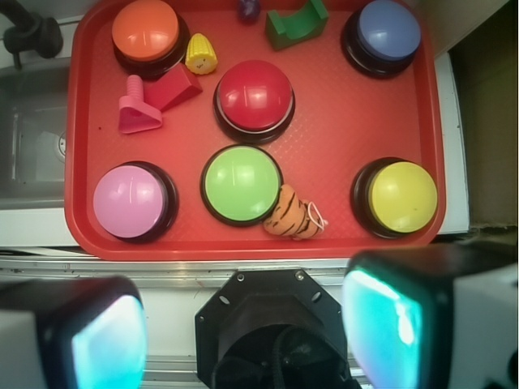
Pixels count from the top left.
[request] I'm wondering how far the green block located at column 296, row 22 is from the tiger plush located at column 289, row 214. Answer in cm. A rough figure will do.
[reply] 21 centimeters
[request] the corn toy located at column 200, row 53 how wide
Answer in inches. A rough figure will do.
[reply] 1 inch
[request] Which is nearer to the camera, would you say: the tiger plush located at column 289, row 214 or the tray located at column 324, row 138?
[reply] the tiger plush
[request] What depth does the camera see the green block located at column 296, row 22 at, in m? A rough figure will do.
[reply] 0.28 meters
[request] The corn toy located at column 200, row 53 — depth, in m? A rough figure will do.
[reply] 0.26 meters
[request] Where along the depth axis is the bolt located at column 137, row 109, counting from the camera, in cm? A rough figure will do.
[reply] 26 centimeters
